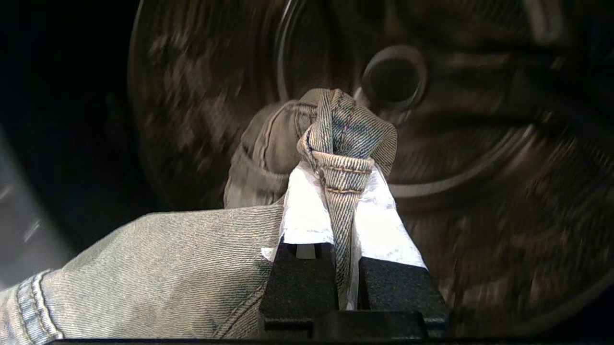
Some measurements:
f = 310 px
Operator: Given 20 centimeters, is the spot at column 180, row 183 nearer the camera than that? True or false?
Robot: false
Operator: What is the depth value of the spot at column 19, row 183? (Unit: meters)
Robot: approx. 0.22 meters
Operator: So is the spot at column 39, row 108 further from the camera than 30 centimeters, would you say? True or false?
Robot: false
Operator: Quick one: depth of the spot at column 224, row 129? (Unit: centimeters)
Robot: approx. 46 centimeters
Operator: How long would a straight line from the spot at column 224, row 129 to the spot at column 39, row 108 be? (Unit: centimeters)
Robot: approx. 26 centimeters
